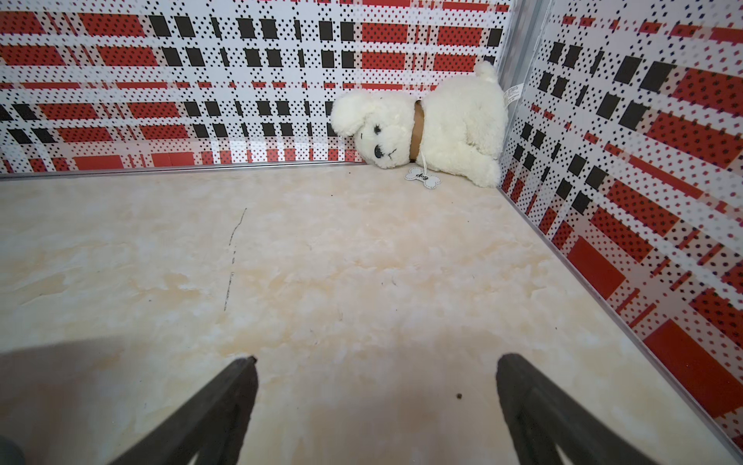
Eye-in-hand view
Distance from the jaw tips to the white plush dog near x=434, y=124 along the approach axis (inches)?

13.8 in.

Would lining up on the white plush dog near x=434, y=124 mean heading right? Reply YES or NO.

YES

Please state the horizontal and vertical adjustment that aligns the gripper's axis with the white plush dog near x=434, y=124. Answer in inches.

3.5 in to the right, 1.8 in up.

